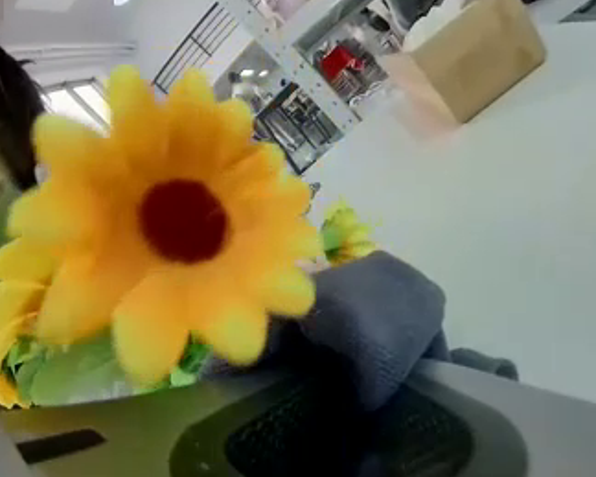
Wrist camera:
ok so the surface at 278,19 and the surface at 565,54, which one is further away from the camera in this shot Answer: The surface at 278,19 sits farther back.
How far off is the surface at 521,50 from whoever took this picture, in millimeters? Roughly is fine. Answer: Maybe 163 millimetres.
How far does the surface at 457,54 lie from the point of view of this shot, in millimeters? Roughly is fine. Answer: Its depth is about 180 millimetres.
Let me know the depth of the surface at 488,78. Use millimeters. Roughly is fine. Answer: About 184 millimetres.
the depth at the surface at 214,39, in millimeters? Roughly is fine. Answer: The surface at 214,39 sits about 5119 millimetres away.
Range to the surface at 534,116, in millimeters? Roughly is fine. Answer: It's 148 millimetres away.
